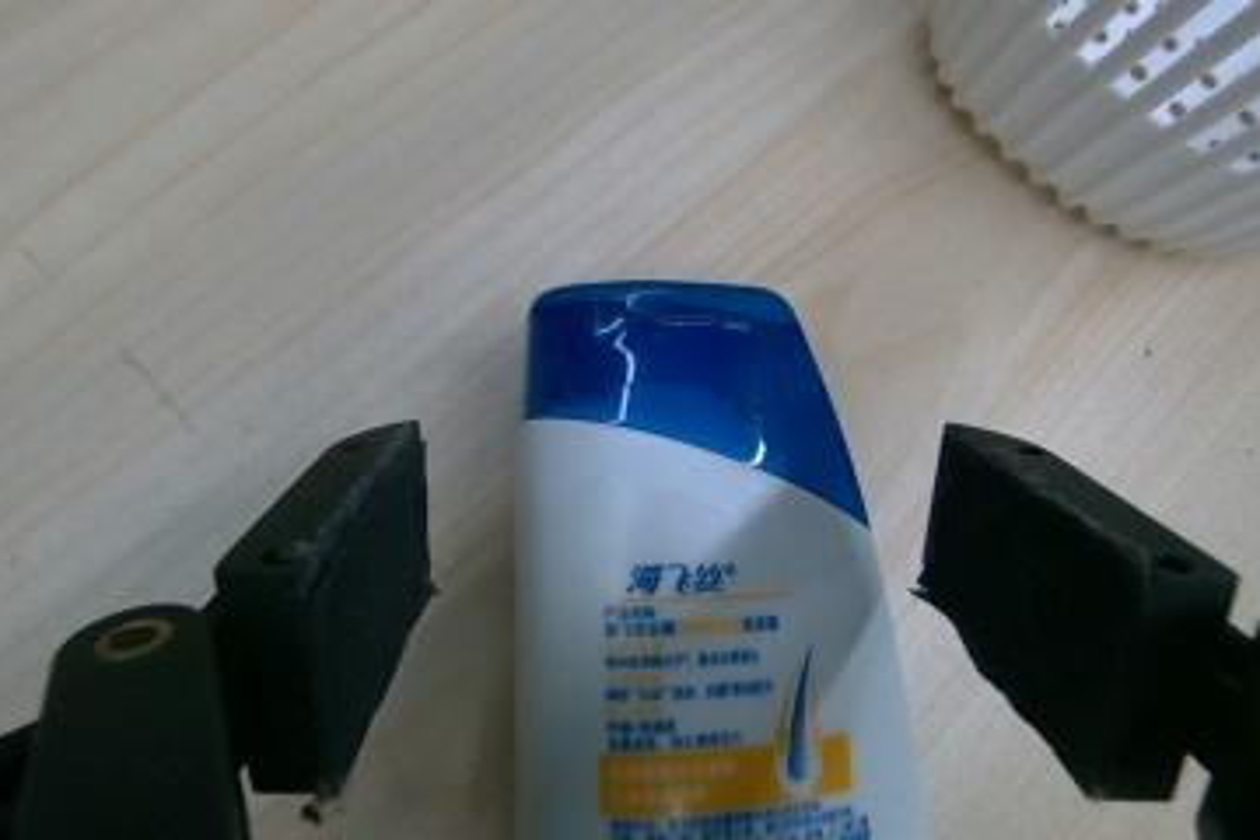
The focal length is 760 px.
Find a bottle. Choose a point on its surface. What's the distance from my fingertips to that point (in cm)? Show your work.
Where the fingertips would meet: pixel (677, 470), depth ≈ 11.4 cm
Bottle: pixel (708, 593), depth ≈ 10.0 cm
Forward = object depth - fingertip depth = 10.0 - 11.4 = -1.4 cm
Right of the fingertips ≈ 0.3 cm
Down from the fingertips ≈ 1.5 cm
Distance = sqrt(forward^2 + right^2 + down^2) = sqrt((-1.4)^2 + 0.3^2 + 1.5^2) = 2.1 cm
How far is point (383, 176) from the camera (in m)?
0.145
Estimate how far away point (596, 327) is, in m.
0.108
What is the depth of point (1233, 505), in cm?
15.2
